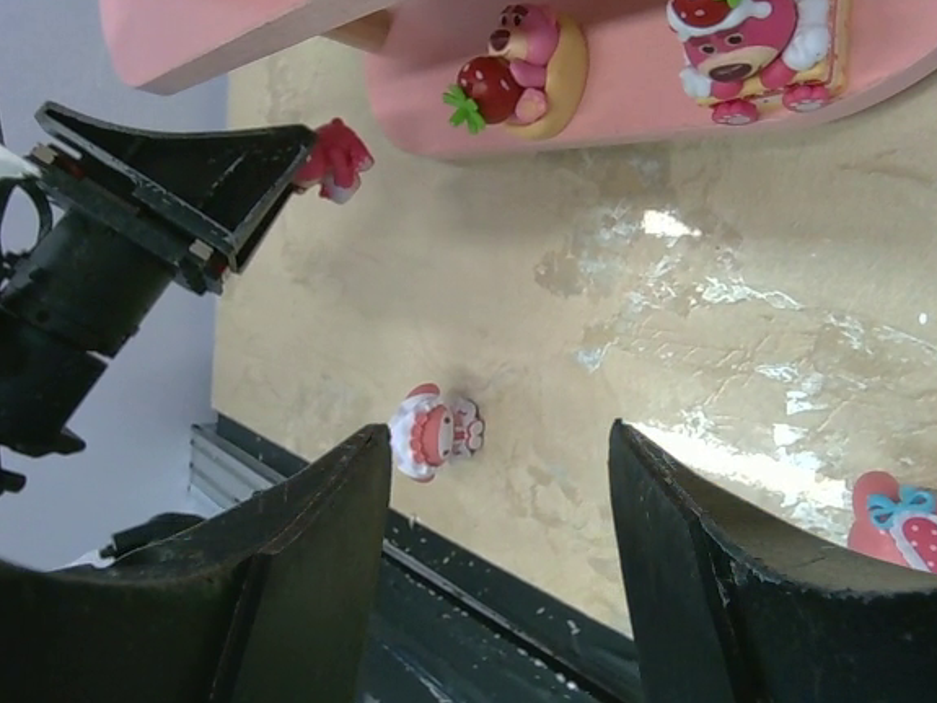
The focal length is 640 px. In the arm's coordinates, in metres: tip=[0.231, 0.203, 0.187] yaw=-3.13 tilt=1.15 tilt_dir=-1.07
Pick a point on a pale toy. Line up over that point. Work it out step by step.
Pale toy: at (761, 33)
Going straight down, the gripper lands at: (801, 420)
Gap right in the image ≈ 0.022 m (measured parallel to the ground, though from here the point appears left of the landing spot)
Gap up in the image ≈ 0.128 m
Image right, in the arm's axes = (cos(yaw), sin(yaw)) = (cos(-3.13), sin(-3.13)) = (-1.000, -0.012)
Image up, in the arm's axes = (-sin(yaw), cos(yaw)) = (0.012, -1.000)
Move = gap right × image right + gap up × image up = 0.022 × (-1.000, -0.012) + 0.128 × (0.012, -1.000) = (-0.020, -0.128) m
Target = tip + move = (0.231, 0.203) + (-0.020, -0.128) = (0.211, 0.075) m
Length of the move = √((-0.020)² + (-0.128)²) = 0.130 m
Already lined up (within 0.02 m)? 0.130 ≥ 0.02, so no
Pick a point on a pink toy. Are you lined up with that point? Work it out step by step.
Pink toy: at (435, 431)
Going straight down, the gripper lands at: (801, 420)
Gap right in the image ≈ -0.195 m
Gap up in the image ≈ -0.010 m
Image right, in the arm's axes = (cos(yaw), sin(yaw)) = (cos(-3.13), sin(-3.13)) = (-1.000, -0.012)
Image up, in the arm's axes = (-sin(yaw), cos(yaw)) = (0.012, -1.000)
Move = gap right × image right + gap up × image up = -0.195 × (-1.000, -0.012) + (-0.010) × (0.012, -1.000) = (0.195, 0.012) m
Target = tip + move = (0.231, 0.203) + (0.195, 0.012) = (0.426, 0.215) m
Length of the move = √(0.195² + 0.012²) = 0.195 m
Lined up (within 0.02 m)? 0.195 ≥ 0.02, so no
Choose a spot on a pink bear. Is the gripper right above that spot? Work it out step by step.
Pink bear: at (527, 36)
Going straight down, the gripper lands at: (801, 420)
Gap right in the image ≈ -0.090 m
Gap up in the image ≈ 0.177 m
Image right, in the arm's axes = (cos(yaw), sin(yaw)) = (cos(-3.13), sin(-3.13)) = (-1.000, -0.012)
Image up, in the arm's axes = (-sin(yaw), cos(yaw)) = (0.012, -1.000)
Move = gap right × image right + gap up × image up = -0.090 × (-1.000, -0.012) + 0.177 × (0.012, -1.000) = (0.092, -0.176) m
Target = tip + move = (0.231, 0.203) + (0.092, -0.176) = (0.323, 0.027) m
Length of the move = √(0.092² + (-0.176)²) = 0.199 m
Lined up (within 0.02 m)? 0.199 ≥ 0.02, so no
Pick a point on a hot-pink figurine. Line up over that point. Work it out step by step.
Hot-pink figurine: at (338, 159)
Going straight down, the gripper lands at: (801, 420)
Gap right in the image ≈ -0.213 m
Gap up in the image ≈ 0.145 m
Image right, in the arm's axes = (cos(yaw), sin(yaw)) = (cos(-3.13), sin(-3.13)) = (-1.000, -0.012)
Image up, in the arm's axes = (-sin(yaw), cos(yaw)) = (0.012, -1.000)
Move = gap right × image right + gap up × image up = -0.213 × (-1.000, -0.012) + 0.145 × (0.012, -1.000) = (0.215, -0.142) m
Target = tip + move = (0.231, 0.203) + (0.215, -0.142) = (0.446, 0.061) m
Length of the move = √(0.215² + (-0.142)²) = 0.258 m
Already lined up (within 0.02 m)? 0.258 ≥ 0.02, so no
